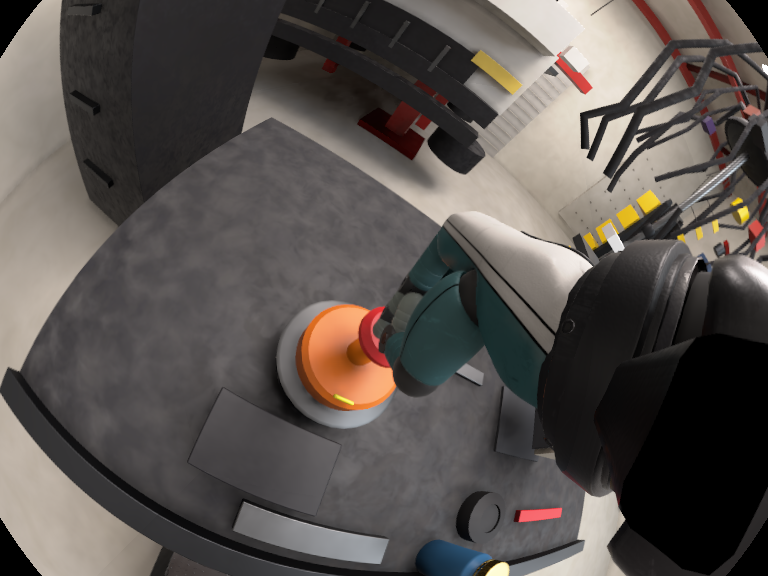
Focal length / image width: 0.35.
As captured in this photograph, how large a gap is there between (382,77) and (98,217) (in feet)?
6.164

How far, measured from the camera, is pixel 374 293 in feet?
1.462

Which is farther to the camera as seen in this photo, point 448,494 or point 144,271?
point 448,494

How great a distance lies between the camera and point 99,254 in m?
0.224

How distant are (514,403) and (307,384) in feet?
1.457

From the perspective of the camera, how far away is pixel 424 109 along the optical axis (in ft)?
4.853

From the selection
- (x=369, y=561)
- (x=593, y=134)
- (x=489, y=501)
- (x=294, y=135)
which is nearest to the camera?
(x=369, y=561)

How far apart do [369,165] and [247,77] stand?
56.51 inches

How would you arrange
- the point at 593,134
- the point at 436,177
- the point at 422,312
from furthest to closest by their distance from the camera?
the point at 593,134, the point at 436,177, the point at 422,312

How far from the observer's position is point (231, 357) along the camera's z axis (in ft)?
0.944

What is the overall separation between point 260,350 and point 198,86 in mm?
890

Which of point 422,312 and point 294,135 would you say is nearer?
point 422,312

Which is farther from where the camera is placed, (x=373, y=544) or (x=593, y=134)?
(x=593, y=134)

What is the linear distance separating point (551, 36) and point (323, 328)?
172.4 cm

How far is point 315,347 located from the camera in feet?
0.869

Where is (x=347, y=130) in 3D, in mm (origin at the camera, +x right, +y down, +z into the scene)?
(-342, -1474, 2214)

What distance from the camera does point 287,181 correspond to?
45.6 cm

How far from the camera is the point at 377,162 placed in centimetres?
218.6

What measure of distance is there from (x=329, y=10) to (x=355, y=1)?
184mm

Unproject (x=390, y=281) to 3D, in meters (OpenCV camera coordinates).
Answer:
(0.011, -0.011, 0.475)

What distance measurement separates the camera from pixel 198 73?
0.505 meters

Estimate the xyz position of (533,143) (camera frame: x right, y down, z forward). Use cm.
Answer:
(266.2, -257.3, 381.0)

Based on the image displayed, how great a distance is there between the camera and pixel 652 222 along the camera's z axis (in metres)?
1.304
